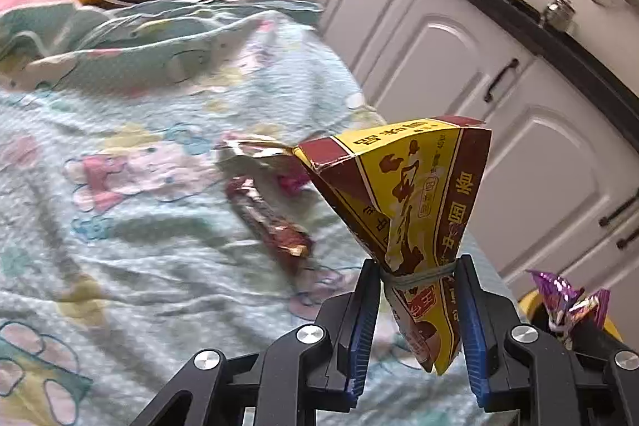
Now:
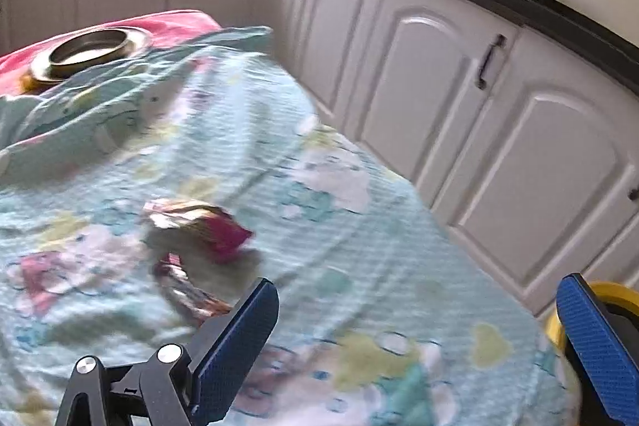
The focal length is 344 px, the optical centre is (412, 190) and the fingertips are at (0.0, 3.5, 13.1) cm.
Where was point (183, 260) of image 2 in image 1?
[256, 186]
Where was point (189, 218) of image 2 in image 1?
[266, 153]
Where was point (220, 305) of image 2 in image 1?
[292, 226]
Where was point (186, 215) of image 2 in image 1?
[263, 150]
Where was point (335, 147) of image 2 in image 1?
[375, 125]
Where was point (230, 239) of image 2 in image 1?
[300, 177]
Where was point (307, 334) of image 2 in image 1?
[351, 263]
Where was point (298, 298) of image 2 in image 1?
[345, 234]
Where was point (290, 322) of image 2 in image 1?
[338, 250]
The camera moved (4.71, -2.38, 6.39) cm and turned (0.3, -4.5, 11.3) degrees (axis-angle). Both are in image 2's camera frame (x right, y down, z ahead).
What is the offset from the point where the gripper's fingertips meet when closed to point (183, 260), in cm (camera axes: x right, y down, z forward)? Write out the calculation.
Match in image 1: (256, 186)
Lens distortion: too large to triangulate
Depth ~ 16.9 cm
Right of the camera ~ -13.7 cm
Down from the camera ~ 4.2 cm
Offset = (right, down, depth) - fingertips = (-13.7, 4.2, 16.9) - (0.0, 3.5, 13.1) = (-13.7, 0.7, 3.8) cm
Would the fingertips close on that exact spot? no
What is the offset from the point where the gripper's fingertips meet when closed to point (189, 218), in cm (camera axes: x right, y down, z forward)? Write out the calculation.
Match in image 1: (266, 153)
Lens distortion: too large to triangulate
Depth ~ 17.5 cm
Right of the camera ~ -13.5 cm
Down from the camera ~ 1.7 cm
Offset = (right, down, depth) - fingertips = (-13.5, 1.7, 17.5) - (0.0, 3.5, 13.1) = (-13.5, -1.8, 4.4) cm
Would the fingertips close on that exact spot? no
